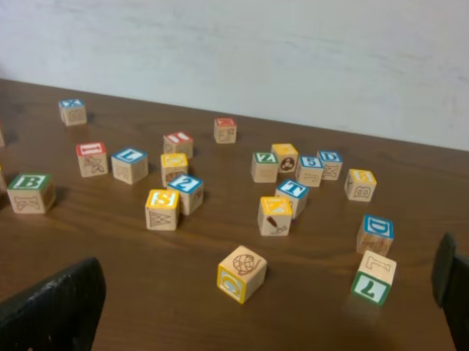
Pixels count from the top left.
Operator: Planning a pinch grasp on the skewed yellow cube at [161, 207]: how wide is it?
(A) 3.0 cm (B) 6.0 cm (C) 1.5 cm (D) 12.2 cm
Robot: (A)
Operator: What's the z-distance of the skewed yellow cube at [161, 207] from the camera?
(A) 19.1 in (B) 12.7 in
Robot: (B)
